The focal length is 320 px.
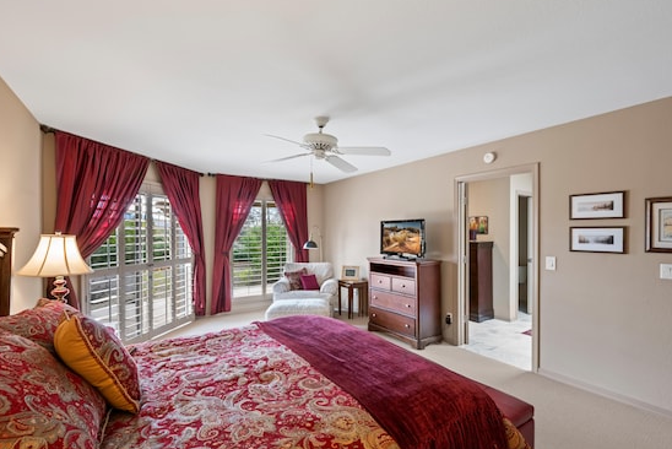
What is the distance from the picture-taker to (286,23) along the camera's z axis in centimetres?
162

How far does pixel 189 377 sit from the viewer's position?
1.59m

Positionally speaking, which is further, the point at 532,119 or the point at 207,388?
the point at 532,119

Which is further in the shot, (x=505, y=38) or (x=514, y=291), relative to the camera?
(x=514, y=291)

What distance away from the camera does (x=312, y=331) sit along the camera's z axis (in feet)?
7.60

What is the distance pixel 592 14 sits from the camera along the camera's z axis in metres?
1.62

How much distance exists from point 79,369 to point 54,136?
2.83 m

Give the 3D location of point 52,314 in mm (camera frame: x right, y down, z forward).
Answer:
(-1450, 461, 1537)

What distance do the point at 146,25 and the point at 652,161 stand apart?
12.0 feet

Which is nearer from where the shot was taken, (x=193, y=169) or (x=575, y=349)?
(x=575, y=349)

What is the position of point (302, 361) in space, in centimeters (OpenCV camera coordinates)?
(-20, 79, 182)

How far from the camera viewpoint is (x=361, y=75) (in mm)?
2135

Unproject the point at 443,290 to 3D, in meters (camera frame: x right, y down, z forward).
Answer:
(1.40, 0.87, 4.26)

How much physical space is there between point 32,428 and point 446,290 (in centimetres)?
411

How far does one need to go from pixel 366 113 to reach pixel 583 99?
5.51 feet

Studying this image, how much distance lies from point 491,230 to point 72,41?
18.4 feet

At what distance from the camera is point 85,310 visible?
10.5 feet

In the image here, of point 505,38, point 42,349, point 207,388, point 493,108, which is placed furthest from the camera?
point 493,108

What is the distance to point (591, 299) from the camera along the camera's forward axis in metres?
3.01

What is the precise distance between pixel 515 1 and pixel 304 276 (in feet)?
14.3

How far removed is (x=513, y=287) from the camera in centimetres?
528

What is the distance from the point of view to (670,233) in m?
2.62

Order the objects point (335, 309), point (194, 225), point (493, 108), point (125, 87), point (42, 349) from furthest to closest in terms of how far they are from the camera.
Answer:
point (335, 309) → point (194, 225) → point (493, 108) → point (125, 87) → point (42, 349)
